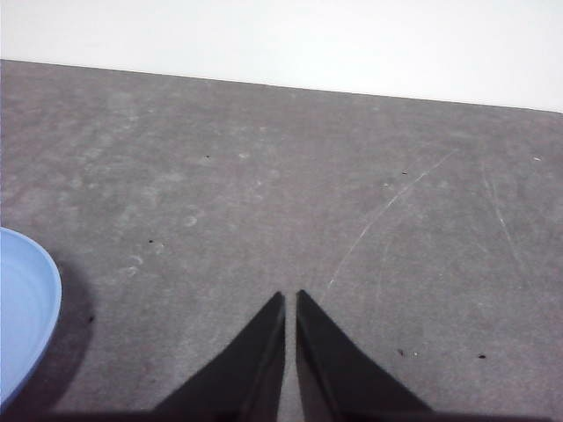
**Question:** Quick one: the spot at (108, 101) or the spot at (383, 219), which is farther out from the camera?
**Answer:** the spot at (108, 101)

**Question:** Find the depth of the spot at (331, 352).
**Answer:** 0.085 m

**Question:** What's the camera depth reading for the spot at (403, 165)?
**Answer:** 0.478 m

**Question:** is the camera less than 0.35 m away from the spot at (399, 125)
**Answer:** no

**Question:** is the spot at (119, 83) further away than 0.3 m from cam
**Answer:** yes

